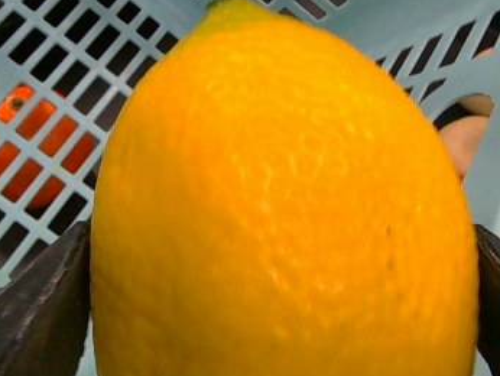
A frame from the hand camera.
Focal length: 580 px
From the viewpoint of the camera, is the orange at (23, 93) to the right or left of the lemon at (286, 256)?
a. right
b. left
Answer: b
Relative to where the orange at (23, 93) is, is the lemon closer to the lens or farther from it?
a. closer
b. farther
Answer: a
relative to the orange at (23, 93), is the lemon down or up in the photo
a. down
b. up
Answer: a
